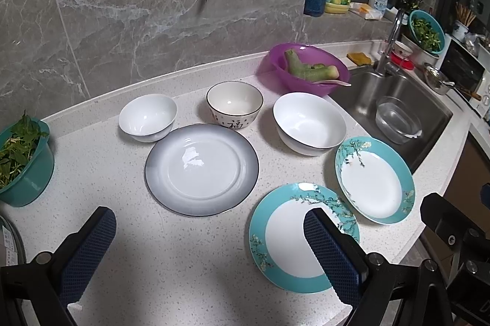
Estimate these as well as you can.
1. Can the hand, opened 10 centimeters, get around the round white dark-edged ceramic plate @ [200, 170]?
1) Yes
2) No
2
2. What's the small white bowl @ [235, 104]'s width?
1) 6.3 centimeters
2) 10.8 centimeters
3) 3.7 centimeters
2
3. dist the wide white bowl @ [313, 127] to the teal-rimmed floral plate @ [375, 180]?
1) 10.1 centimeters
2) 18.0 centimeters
2
